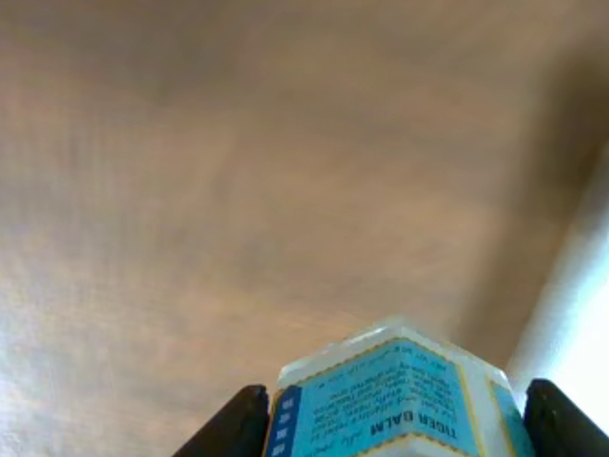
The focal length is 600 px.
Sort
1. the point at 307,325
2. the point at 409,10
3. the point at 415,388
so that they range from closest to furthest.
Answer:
the point at 415,388, the point at 409,10, the point at 307,325

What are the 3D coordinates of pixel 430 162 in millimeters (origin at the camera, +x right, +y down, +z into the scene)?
(36, -19, 167)

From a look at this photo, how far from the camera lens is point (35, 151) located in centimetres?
17.4

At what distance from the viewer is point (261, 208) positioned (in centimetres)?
17.4

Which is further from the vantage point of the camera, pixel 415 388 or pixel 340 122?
pixel 340 122

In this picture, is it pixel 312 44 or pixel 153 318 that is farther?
pixel 153 318

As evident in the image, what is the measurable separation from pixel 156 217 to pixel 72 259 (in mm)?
27

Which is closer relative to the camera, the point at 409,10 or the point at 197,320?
the point at 409,10

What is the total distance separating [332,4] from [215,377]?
4.45 inches

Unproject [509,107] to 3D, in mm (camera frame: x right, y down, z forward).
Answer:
(58, -35, 162)

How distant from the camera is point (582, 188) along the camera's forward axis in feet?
0.544

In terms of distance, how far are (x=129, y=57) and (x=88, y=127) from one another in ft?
0.072

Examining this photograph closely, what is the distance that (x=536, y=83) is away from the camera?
0.160 meters

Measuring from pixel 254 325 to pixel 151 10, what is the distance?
0.301 feet

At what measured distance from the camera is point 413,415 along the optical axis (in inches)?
2.80

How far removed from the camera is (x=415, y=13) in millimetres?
158

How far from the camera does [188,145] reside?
0.171 meters

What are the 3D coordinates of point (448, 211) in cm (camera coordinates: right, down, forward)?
(4.2, -0.5, 17.0)

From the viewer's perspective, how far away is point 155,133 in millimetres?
171

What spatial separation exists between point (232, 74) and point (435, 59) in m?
0.056

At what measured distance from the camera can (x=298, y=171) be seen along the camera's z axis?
0.559 ft

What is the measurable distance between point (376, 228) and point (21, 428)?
0.396ft

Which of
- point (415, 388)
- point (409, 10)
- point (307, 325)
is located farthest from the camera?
point (307, 325)
